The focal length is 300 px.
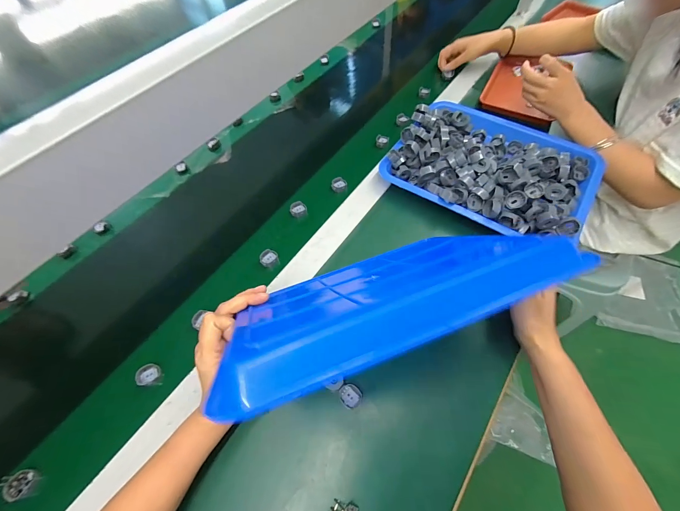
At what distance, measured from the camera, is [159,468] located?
0.943 ft

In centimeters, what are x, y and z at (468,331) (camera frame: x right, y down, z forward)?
(19.3, 11.4, 44.2)

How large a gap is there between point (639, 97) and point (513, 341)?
52.6 cm

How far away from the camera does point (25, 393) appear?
83.0 cm

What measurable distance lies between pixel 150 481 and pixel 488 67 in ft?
3.138

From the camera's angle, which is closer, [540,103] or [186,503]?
[186,503]

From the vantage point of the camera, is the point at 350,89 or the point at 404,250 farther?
the point at 350,89

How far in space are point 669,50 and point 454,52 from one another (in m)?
0.375

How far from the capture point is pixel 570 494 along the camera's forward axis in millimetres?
322

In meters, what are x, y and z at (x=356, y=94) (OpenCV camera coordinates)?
(0.072, -0.718, 1.317)

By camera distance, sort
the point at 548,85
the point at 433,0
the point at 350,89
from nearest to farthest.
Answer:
1. the point at 548,85
2. the point at 350,89
3. the point at 433,0

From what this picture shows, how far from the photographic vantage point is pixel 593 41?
645 mm

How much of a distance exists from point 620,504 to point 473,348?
0.645 ft

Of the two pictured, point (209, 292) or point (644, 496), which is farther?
point (209, 292)

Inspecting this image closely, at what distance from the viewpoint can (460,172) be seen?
1.637 feet

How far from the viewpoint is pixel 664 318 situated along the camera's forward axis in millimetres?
1089

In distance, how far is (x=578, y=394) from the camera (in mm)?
324

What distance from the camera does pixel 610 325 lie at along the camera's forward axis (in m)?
1.081

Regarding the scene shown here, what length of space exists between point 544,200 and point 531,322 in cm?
24.5

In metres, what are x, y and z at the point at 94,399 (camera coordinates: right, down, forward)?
(-0.333, 0.195, 0.400)

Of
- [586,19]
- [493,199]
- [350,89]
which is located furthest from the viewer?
[350,89]

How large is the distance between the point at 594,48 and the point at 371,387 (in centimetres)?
85.9

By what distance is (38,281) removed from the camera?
487mm
